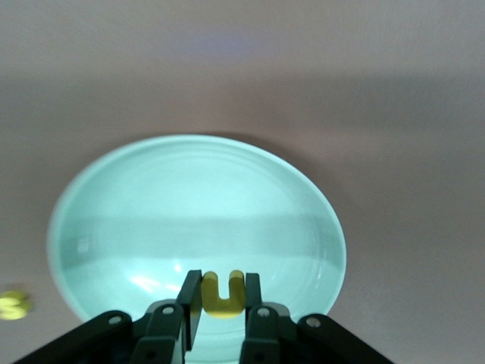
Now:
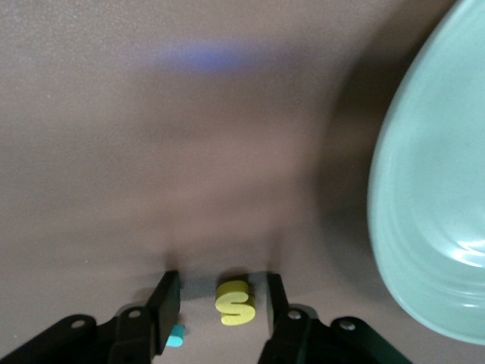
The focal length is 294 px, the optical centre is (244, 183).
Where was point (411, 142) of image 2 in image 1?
[101, 234]
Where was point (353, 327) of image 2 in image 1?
on the gripper
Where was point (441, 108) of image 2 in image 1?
[118, 218]
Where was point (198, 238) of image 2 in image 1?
out of view
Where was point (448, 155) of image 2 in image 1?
[131, 244]
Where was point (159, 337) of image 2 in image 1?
on the gripper
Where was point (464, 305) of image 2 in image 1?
hidden
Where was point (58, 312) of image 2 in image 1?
out of view
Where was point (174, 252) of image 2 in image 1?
out of view
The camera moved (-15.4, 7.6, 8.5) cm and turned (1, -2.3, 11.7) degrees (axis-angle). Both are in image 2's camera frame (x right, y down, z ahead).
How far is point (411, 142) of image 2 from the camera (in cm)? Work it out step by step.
Same point in image 1: (101, 234)
Lens distortion: small
Corrected for the turn = (101, 234) rotated by (-1, 2.3, -11.7) degrees = (128, 265)
Parallax in x = 128 - 411 = -283 px
Pixels from centre = 128 - 244 = -116 px
Depth = (focal length × move right - pixels from centre × move ahead) / parallax = (294 × (-15.4) - (-116) × 8.5) / (-283) = (-4527.6 - (-986)) / (-283) = -3541.6 / (-283) = 12.5 cm
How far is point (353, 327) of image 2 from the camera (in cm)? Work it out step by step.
Same point in image 1: it moves with the camera, so can't triangulate
Estimated depth ≈ 10.4 cm
